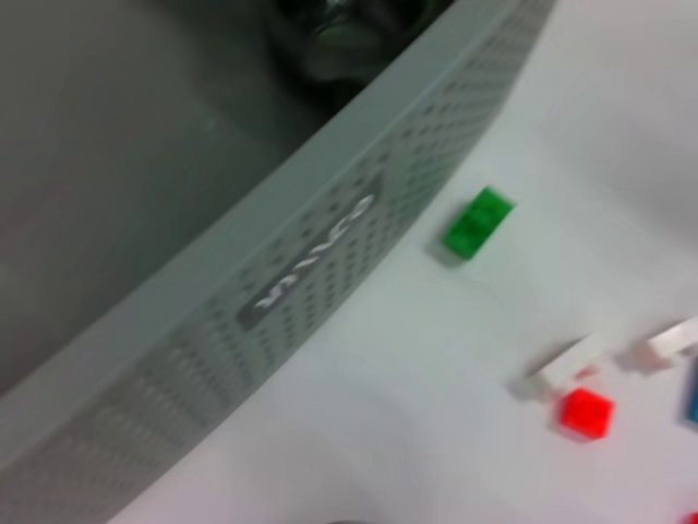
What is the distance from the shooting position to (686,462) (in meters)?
0.275

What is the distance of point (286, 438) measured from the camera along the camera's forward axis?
270 mm

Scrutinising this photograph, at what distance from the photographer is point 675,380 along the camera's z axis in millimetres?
287

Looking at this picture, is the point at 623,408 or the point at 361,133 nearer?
the point at 361,133

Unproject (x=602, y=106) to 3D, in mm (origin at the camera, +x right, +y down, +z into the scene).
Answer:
(131, -81, 338)

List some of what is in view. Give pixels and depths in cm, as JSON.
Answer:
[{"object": "green block", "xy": [479, 222], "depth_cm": 29.8}, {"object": "grey-green storage bin", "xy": [307, 274], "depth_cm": 19.7}]

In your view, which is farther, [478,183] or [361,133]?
[478,183]

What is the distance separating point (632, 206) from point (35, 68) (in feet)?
0.964

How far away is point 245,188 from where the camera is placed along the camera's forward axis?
0.308 m

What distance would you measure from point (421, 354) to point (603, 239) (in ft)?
0.340

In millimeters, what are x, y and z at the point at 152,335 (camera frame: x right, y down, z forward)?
(-39, 14, 136)

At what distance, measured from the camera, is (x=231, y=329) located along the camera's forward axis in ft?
0.583

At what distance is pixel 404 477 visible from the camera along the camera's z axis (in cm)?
26.7

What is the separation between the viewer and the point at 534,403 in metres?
0.280

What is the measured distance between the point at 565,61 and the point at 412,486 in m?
0.228

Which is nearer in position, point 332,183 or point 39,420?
point 39,420

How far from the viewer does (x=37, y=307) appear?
28.4cm

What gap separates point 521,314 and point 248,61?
0.592 feet
